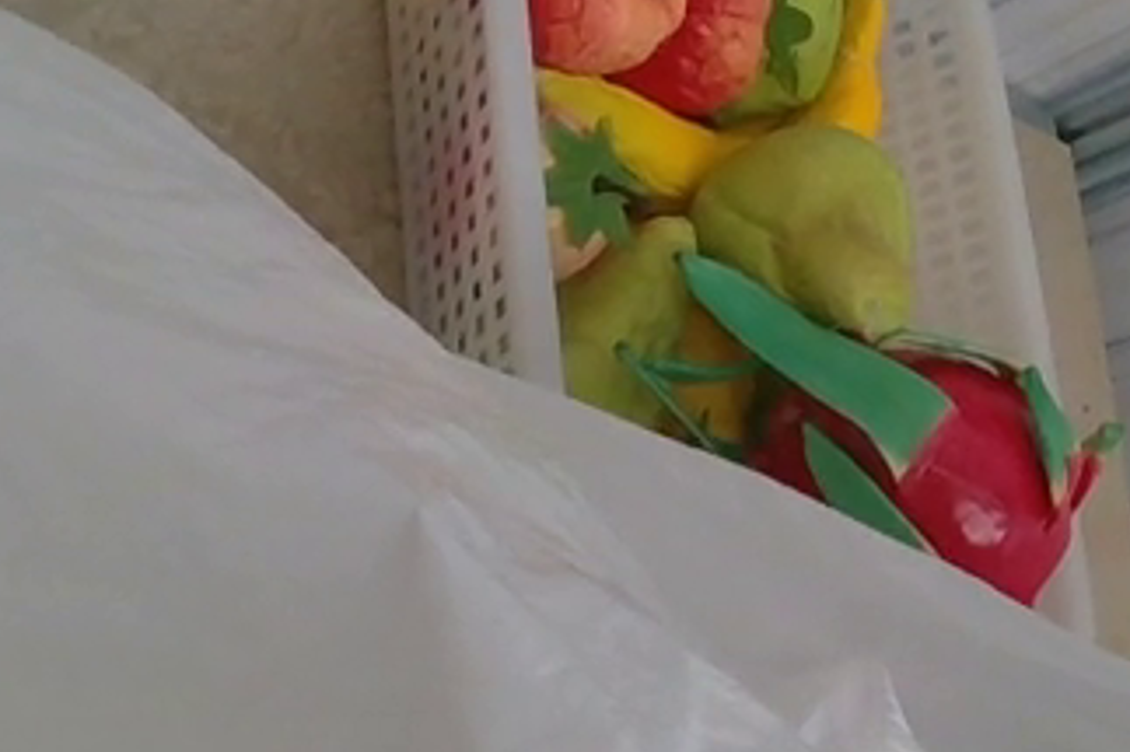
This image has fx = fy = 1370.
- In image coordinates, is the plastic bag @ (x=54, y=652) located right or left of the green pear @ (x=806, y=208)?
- Left
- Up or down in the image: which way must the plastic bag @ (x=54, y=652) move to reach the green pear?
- Up
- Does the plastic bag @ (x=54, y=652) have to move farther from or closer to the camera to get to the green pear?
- Farther
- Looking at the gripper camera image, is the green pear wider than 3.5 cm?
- Yes
